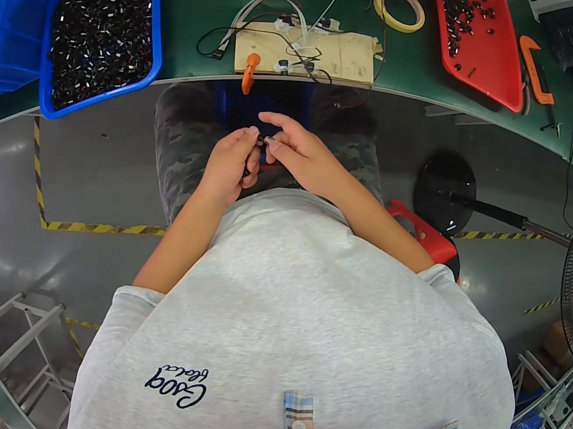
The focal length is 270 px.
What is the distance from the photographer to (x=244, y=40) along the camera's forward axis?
31.9 cm

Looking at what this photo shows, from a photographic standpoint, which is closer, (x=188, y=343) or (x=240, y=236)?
(x=188, y=343)

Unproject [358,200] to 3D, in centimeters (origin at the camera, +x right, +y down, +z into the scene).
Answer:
(10.5, -2.0, 38.0)

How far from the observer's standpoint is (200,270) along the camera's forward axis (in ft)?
1.19

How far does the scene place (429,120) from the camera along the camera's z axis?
111.1cm

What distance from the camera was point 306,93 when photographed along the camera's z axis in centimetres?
90.1

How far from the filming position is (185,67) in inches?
13.28

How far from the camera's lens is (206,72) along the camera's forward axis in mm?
339

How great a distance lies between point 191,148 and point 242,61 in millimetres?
240

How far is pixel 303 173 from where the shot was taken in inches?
14.34

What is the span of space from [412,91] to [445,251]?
1.808 feet

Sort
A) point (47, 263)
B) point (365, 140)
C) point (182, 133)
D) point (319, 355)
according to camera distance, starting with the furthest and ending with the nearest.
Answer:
1. point (47, 263)
2. point (365, 140)
3. point (182, 133)
4. point (319, 355)

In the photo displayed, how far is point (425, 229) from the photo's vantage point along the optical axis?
861mm

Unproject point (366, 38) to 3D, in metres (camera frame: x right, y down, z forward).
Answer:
(0.129, -0.265, 0.332)

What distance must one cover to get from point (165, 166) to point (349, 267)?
0.41 m

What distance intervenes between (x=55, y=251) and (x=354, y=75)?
1.62 meters

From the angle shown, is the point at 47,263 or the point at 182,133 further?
the point at 47,263

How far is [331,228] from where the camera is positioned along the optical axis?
1.301 ft

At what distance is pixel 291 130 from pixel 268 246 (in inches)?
6.47

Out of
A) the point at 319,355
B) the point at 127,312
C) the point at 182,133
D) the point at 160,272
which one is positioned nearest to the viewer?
the point at 319,355

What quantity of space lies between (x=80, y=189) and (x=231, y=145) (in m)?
1.11

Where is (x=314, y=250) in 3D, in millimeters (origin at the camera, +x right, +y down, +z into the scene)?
(34, 44, 328)
